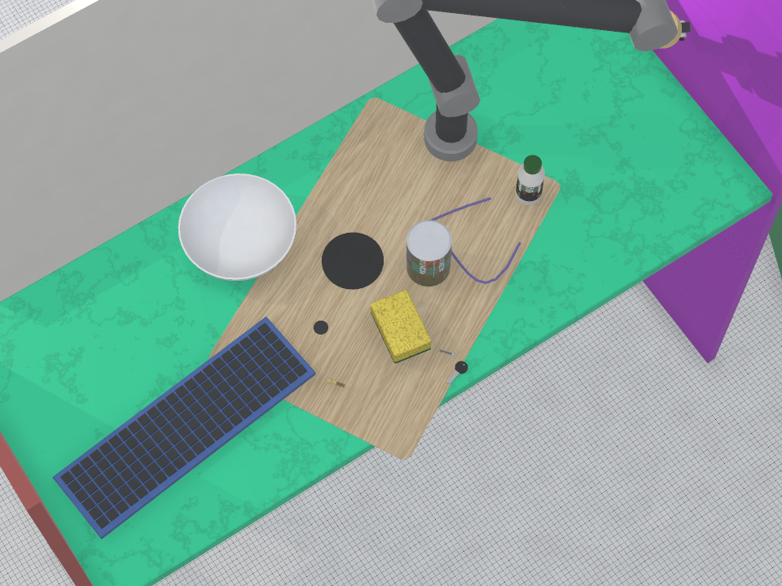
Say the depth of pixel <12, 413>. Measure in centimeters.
289 cm
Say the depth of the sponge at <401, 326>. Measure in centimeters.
291 cm
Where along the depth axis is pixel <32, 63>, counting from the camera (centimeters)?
282 cm
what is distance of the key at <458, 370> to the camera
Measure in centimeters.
291 cm
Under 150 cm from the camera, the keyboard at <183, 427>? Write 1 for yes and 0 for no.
0
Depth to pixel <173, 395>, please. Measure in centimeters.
288 cm
